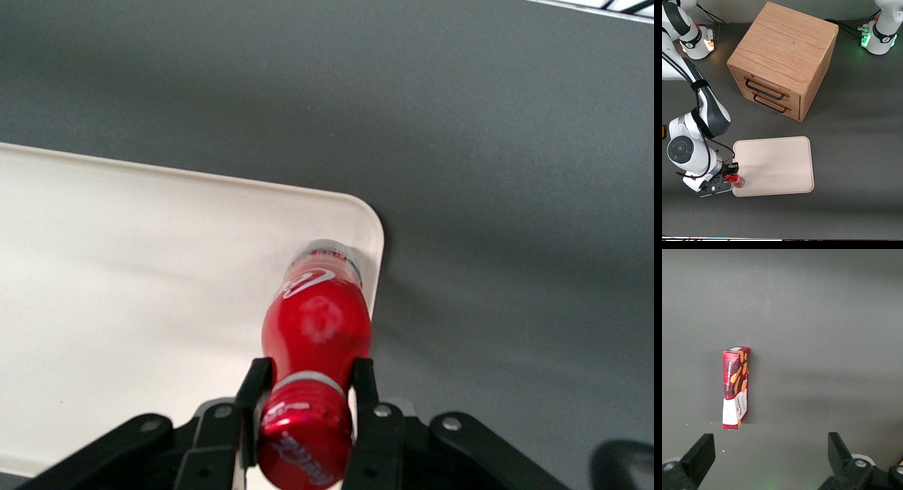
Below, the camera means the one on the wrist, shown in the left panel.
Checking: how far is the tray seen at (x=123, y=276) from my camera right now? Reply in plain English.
Seen from the camera, the tray seen at (x=123, y=276) lies at a depth of 12.5in.
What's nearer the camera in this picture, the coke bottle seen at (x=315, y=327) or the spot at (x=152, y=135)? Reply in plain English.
Of the coke bottle seen at (x=315, y=327) and the spot at (x=152, y=135), the camera is closer to the coke bottle seen at (x=315, y=327).
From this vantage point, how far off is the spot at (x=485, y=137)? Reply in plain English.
In this image, the depth of the spot at (x=485, y=137) is roughly 11.8in.
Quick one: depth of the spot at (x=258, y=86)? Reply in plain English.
From the lens, the spot at (x=258, y=86) is about 12.0in away.
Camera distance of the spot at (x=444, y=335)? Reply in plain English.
Looking through the camera, the spot at (x=444, y=335) is about 12.2in away.
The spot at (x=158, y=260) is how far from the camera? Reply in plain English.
Along the camera's viewing axis, the spot at (x=158, y=260) is 12.4in out.
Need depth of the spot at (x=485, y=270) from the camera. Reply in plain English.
Measured from the camera, the spot at (x=485, y=270) is 12.0in away.
